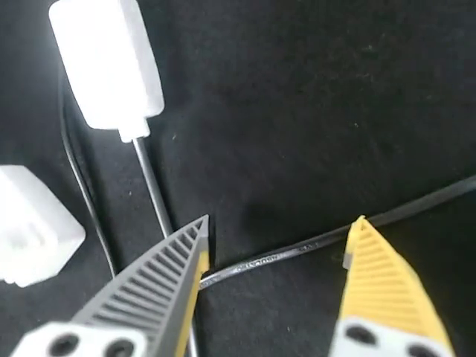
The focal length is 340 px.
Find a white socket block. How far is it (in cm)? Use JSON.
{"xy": [34, 224], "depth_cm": 13.6}
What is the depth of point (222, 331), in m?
0.134
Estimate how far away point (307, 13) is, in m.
0.121
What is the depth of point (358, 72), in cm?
11.7
